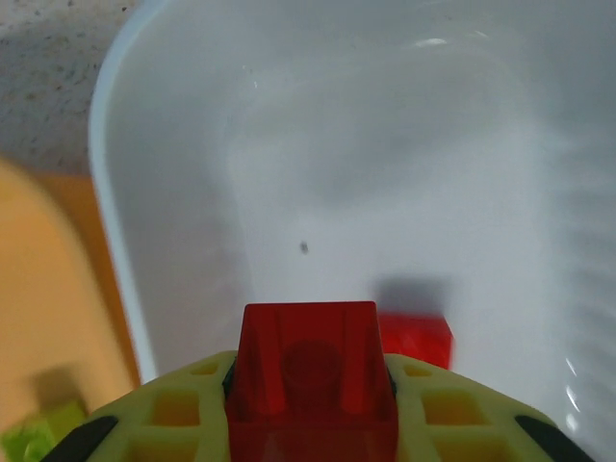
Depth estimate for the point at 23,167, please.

185 millimetres

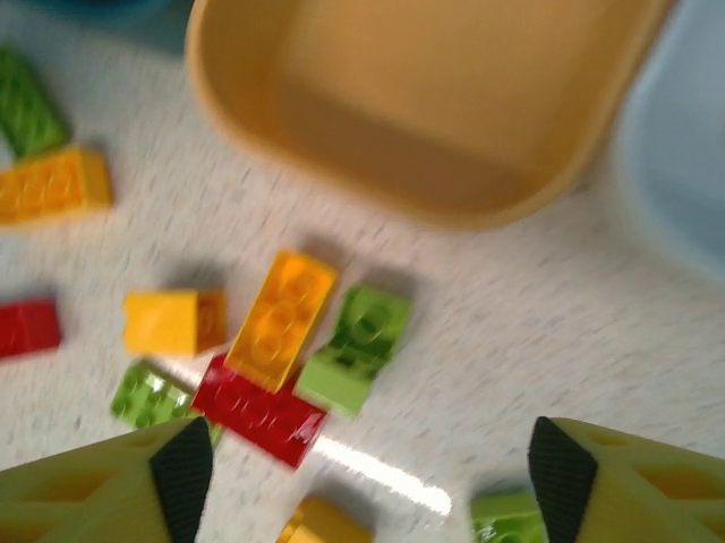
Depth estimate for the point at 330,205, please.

235 millimetres

